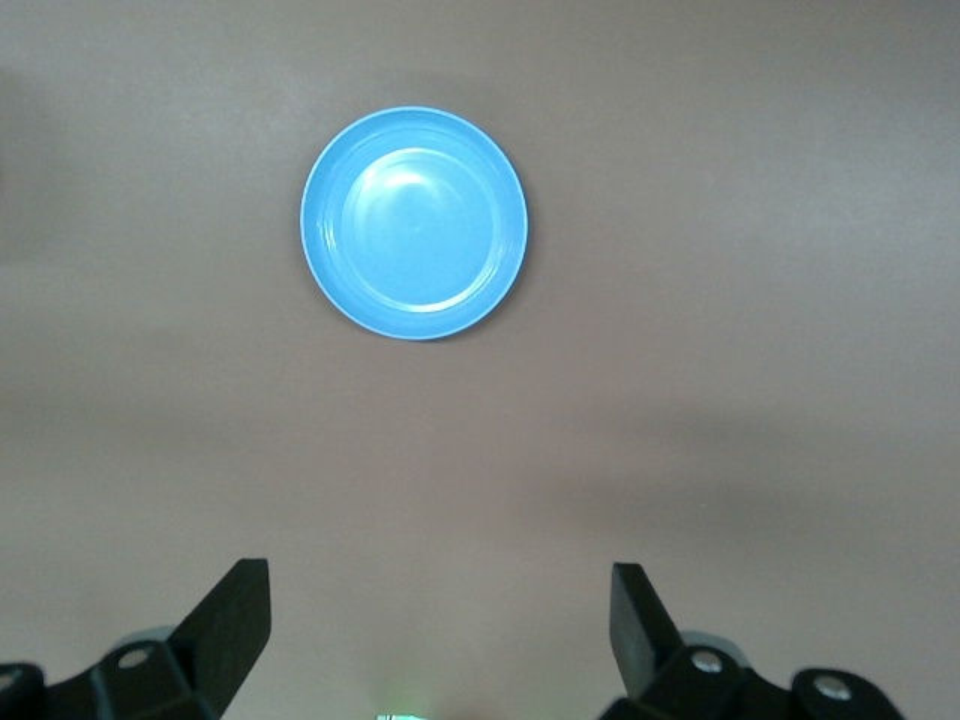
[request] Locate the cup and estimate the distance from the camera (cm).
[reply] I'd need a view that shows the cup, and this one doesn't.
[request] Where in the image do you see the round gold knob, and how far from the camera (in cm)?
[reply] No round gold knob in view, so I can't say.
[request] Where in the image can you see a light-blue plate?
[reply] (416,224)
